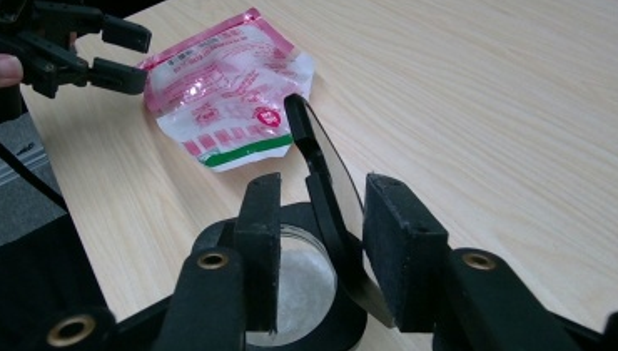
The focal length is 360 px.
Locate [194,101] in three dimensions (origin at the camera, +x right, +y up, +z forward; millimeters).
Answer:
(-105, 68, 329)

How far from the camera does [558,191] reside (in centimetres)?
27.5

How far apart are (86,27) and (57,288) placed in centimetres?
24.8

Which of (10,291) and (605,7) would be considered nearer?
(10,291)

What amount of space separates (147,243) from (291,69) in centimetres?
19.5

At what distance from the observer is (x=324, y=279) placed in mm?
159

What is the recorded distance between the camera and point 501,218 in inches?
10.38

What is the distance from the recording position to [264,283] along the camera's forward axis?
0.076 metres

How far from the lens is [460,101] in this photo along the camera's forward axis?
0.337 meters

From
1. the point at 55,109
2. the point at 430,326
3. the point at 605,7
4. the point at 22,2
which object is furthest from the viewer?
the point at 605,7

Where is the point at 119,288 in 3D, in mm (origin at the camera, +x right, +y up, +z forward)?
(-134, -80, 248)

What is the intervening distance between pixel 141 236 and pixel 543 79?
0.381 m

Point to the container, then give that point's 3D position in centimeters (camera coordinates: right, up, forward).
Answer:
(293, 295), at (-0.7, -5.2, 15.6)

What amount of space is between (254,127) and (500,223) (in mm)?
195

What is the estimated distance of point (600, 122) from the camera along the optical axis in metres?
0.312

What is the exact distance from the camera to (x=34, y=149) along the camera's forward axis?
1.206 metres

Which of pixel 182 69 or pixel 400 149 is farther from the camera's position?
pixel 182 69

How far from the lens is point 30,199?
3.542 ft
